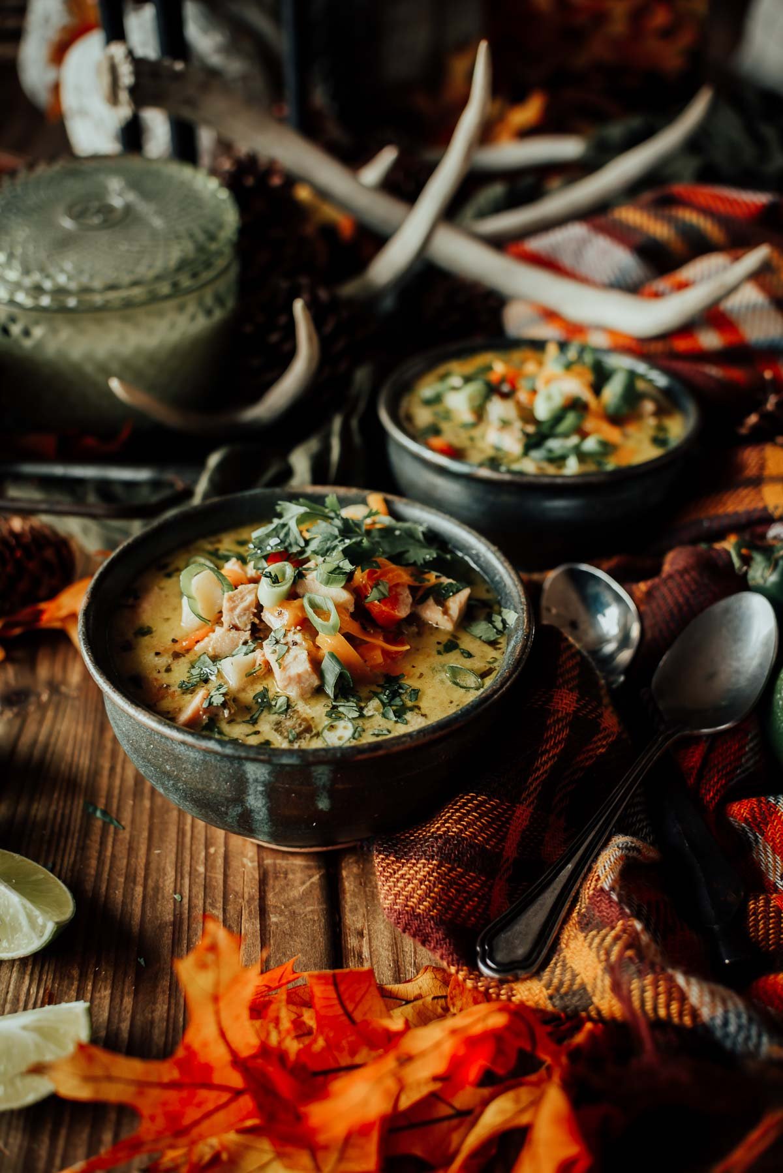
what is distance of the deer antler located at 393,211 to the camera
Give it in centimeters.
~72.4 centimeters.

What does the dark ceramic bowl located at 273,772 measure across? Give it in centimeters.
~12.2 centimeters.

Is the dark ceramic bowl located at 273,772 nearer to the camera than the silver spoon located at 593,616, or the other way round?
The dark ceramic bowl.

